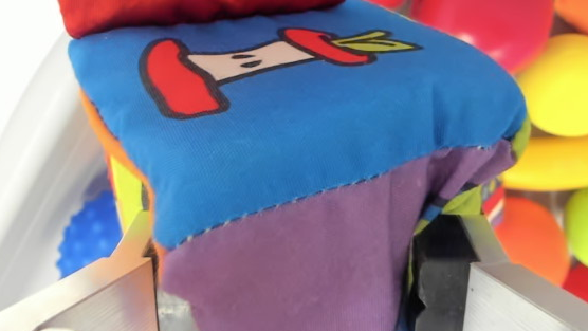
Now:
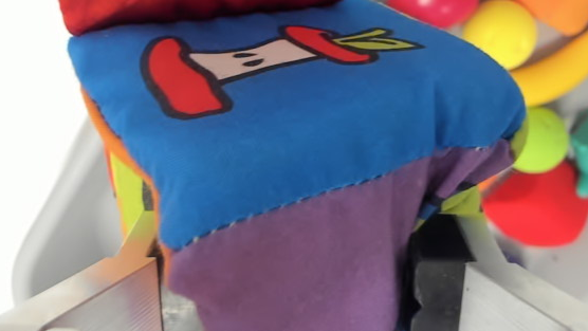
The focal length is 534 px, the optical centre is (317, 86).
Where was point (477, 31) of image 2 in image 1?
[544, 80]
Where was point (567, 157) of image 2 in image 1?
out of view
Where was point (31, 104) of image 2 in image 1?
out of view
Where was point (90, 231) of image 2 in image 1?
out of view
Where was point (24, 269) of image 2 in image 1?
out of view
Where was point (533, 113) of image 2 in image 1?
out of view
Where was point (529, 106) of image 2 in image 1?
out of view
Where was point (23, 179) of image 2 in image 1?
out of view
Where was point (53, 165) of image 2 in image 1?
out of view
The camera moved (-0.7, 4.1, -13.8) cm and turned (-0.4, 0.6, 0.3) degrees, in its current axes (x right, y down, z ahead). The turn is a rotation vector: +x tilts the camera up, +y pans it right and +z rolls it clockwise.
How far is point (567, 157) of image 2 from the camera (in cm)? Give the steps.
Same point in image 1: out of view, so can't triangulate
Depth ≈ 53.5 cm
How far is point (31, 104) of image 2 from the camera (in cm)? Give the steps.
Same point in image 1: out of view, so can't triangulate
Depth ≈ 52.5 cm
